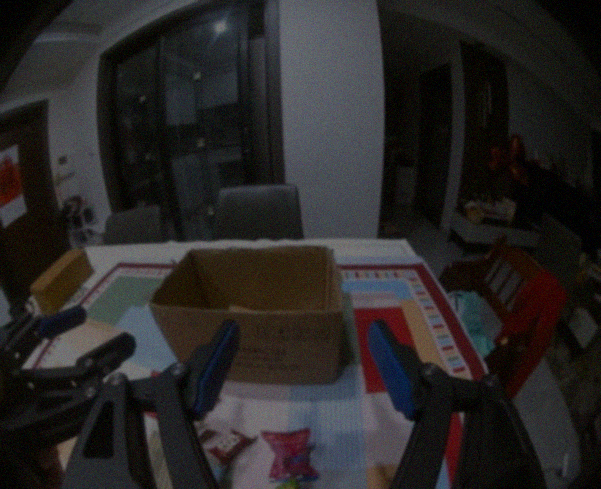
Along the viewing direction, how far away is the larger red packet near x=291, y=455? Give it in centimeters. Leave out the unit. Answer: 18.9
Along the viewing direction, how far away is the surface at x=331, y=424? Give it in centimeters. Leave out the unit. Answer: 24.8
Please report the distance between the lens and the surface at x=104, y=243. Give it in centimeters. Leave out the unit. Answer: 82.0
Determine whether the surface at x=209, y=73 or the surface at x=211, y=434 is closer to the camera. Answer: surface at x=211, y=434
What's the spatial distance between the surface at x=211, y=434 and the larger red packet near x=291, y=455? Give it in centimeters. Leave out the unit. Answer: 11.9
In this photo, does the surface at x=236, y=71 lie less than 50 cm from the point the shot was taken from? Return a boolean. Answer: False
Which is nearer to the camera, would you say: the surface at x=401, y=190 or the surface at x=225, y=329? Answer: surface at x=225, y=329
